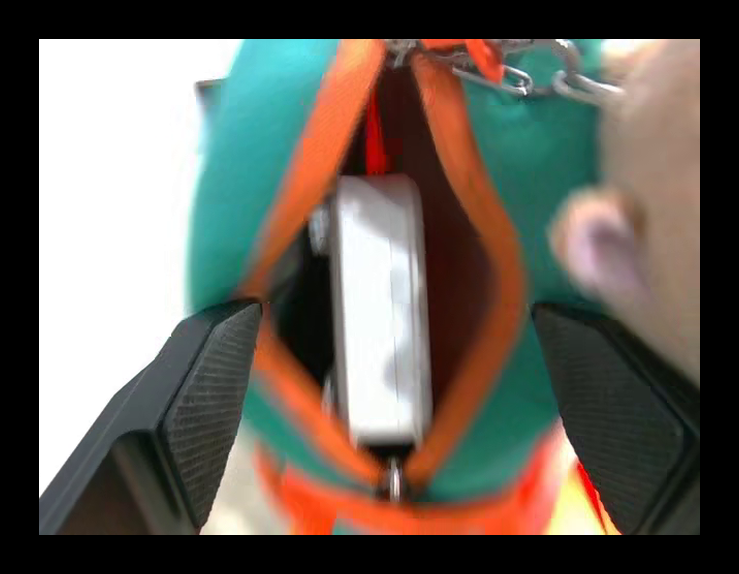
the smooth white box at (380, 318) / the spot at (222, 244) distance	44mm
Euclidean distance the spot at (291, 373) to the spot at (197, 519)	50mm
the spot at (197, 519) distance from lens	68mm
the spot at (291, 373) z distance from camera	115mm
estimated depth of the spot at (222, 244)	94mm
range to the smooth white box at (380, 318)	110mm
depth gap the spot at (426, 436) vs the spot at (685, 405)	53mm
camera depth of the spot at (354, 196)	102mm
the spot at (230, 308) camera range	90mm
